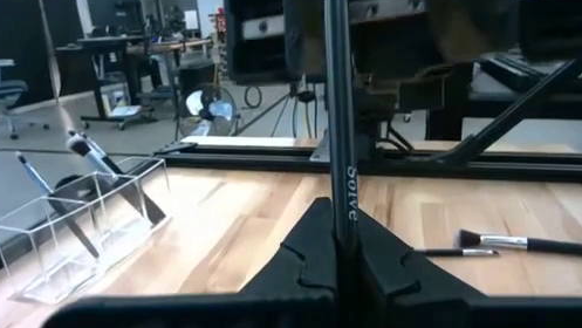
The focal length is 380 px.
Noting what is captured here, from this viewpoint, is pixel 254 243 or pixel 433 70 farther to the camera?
pixel 254 243

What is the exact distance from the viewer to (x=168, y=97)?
4.02 m

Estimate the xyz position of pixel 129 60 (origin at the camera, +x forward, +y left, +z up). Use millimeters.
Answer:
(3993, 1691, 1089)

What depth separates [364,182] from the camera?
0.57 metres

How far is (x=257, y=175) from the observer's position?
0.62 metres

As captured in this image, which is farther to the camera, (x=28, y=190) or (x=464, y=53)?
(x=28, y=190)

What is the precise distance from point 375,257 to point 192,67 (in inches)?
154.51

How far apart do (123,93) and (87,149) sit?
4076 millimetres

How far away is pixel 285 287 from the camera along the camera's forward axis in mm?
61

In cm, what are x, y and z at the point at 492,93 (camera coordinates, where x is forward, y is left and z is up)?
(82.0, -44.9, 15.8)

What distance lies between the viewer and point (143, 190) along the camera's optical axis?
467mm

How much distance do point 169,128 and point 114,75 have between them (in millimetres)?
1004

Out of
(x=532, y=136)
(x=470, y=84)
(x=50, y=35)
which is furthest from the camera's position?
(x=50, y=35)

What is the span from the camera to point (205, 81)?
383.2 cm

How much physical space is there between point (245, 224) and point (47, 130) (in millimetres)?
4501

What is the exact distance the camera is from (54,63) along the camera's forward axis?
14.037 ft

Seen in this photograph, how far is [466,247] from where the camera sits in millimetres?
398

